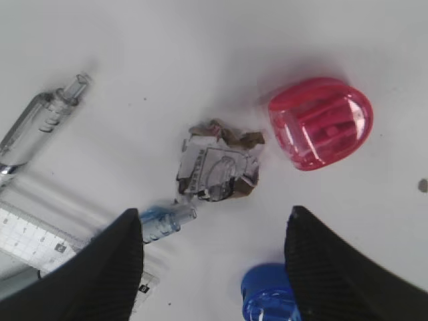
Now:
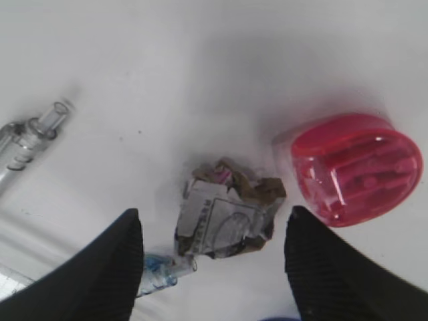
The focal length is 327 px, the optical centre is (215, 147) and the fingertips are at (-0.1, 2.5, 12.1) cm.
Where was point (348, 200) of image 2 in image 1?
[316, 148]
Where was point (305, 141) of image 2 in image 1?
[279, 99]
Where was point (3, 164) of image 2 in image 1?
[35, 127]
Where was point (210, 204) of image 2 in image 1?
[203, 152]
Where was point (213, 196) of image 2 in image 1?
[206, 146]
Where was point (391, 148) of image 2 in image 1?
[346, 101]
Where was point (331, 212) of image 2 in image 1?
[302, 157]
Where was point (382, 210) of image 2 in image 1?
[343, 154]
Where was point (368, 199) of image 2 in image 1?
[331, 145]
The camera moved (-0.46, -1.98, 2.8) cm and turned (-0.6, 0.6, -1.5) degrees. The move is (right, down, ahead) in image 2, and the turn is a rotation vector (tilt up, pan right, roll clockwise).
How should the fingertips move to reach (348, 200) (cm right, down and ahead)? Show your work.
Match in image 1: (316, 148)
Lens distortion: small
With the camera's turn undone = (316, 148) rotated by (0.6, -0.6, 1.5) degrees = (312, 147)
Disparity in y = 147 - 200 = -53 px
Pixels from centre = 147 - 147 = 0 px
Depth = (focal length · move down - pixels from centre · move ahead) / disparity = (327 · (-1.98) - 0 · 2.8) / (-53) = (-647.46 - 0) / (-53) = -647.46 / (-53) = 12.2 cm
Right of the camera = (x - centre x) · depth / focal length = (348 - 215) · 12.2 / 327 = 5.0 cm
Down from the camera = (y - centre y) · depth / focal length = (200 - 147) · 12.2 / 327 = 2.0 cm
Offset = (right, down, depth) - fingertips = (5.0, 2.0, 12.2) - (-0.1, 2.5, 12.1) = (5.1, -0.5, 0.1) cm
If I closed now, would that point be between the fingertips? no
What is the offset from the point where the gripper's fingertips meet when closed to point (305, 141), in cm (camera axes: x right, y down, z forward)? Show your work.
Match in image 1: (279, 99)
Lens distortion: small
With the camera's turn undone = (279, 99) rotated by (0.6, -0.6, 1.5) degrees = (277, 97)
Disparity in y = 97 - 141 = -44 px
Pixels from centre = 97 - 147 = -50 px
Depth = (focal length · move down - pixels from centre · move ahead) / disparity = (327 · (-1.98) - (-50) · 2.8) / (-44) = (-647.46 - (-140)) / (-44) = -507.46 / (-44) = 11.5 cm
Right of the camera = (x - centre x) · depth / focal length = (305 - 215) · 11.5 / 327 = 3.2 cm
Down from the camera = (y - centre y) · depth / focal length = (141 - 147) · 11.5 / 327 = -0.2 cm
Offset = (right, down, depth) - fingertips = (3.2, -0.2, 11.5) - (-0.1, 2.5, 12.1) = (3.3, -2.7, -0.6) cm
If I closed now, would that point be between the fingertips? no
